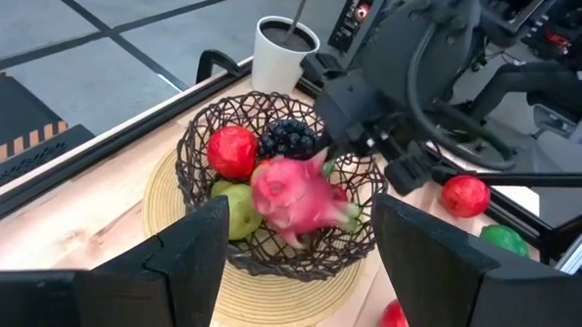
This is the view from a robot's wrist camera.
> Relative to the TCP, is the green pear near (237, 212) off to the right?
no
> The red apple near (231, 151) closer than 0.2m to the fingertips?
no
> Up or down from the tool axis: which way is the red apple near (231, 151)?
down
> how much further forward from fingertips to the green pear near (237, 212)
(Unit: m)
0.27m
